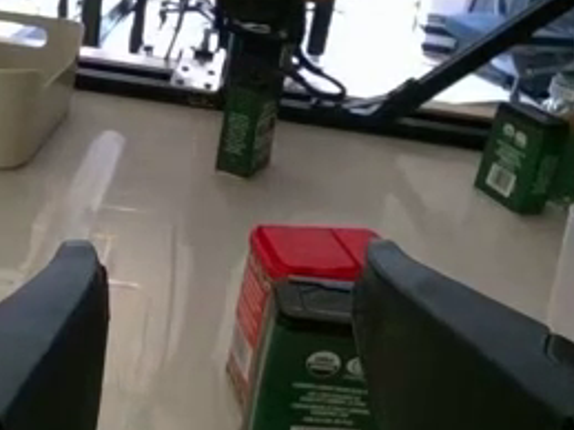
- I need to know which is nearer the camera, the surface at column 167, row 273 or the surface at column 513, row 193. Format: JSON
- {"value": "surface at column 167, row 273"}
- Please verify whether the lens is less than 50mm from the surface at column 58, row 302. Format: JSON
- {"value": false}
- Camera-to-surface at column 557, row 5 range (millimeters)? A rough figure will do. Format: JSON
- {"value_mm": 805}
